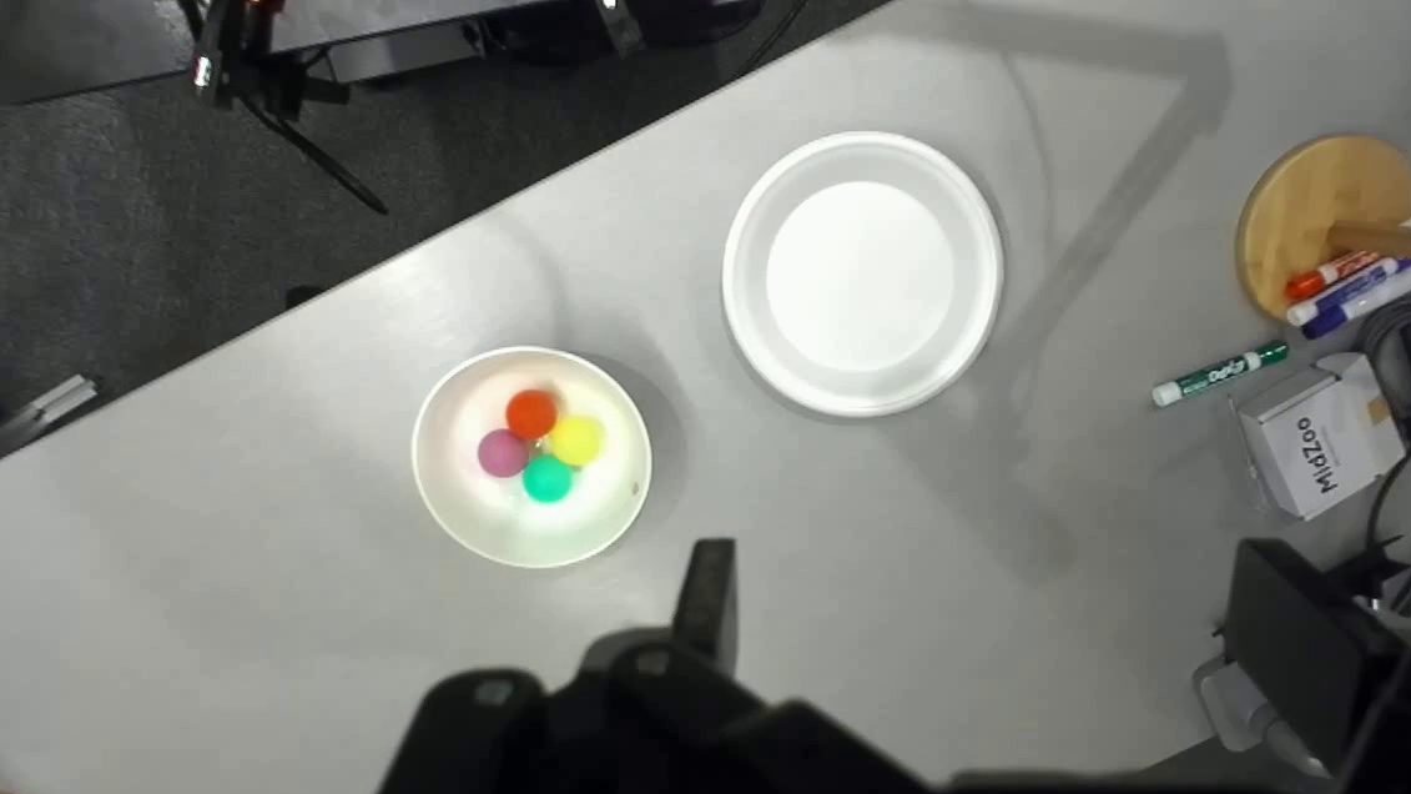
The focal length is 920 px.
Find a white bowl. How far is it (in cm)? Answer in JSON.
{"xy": [524, 532], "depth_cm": 76.0}
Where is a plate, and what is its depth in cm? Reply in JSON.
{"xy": [862, 266], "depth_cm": 74.0}
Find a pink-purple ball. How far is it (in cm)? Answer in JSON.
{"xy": [502, 451], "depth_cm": 72.0}
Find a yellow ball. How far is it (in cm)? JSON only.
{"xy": [579, 432], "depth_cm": 72.2}
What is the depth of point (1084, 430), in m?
0.804
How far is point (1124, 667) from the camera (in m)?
0.883
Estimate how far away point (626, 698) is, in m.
0.109
